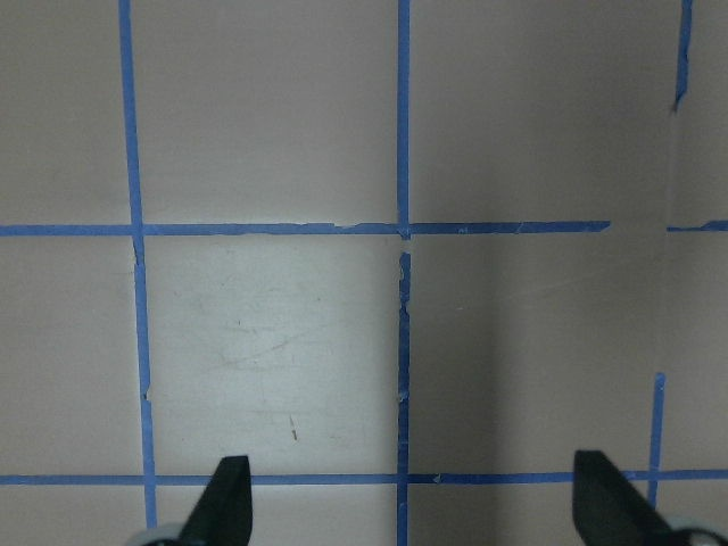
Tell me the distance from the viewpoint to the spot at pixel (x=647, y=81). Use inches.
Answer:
18.1 inches
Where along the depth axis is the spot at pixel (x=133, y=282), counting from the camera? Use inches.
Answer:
18.9 inches
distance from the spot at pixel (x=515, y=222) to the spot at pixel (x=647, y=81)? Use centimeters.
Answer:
16.6 centimeters
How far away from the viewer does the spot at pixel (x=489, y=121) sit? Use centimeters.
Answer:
46.4 centimeters
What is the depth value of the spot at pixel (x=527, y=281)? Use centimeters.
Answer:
48.2 centimeters
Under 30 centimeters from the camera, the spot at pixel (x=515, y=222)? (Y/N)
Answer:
N
